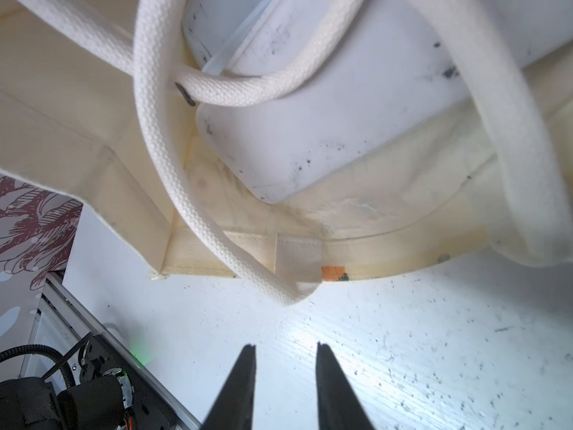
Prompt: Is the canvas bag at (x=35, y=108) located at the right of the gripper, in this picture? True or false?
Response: False.

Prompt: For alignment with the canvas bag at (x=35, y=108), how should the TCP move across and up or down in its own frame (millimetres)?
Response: 107 mm to the left and 80 mm up.

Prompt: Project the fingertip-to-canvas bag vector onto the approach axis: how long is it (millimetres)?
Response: 48 mm.

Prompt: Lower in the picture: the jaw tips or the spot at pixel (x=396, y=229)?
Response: The jaw tips.

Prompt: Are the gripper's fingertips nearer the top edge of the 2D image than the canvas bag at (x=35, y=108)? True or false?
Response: False.

